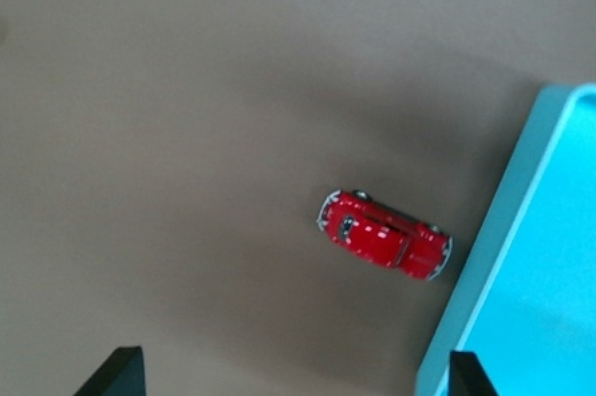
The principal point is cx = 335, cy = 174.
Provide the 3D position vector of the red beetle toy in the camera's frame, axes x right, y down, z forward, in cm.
(3.5, 4.8, 42.1)
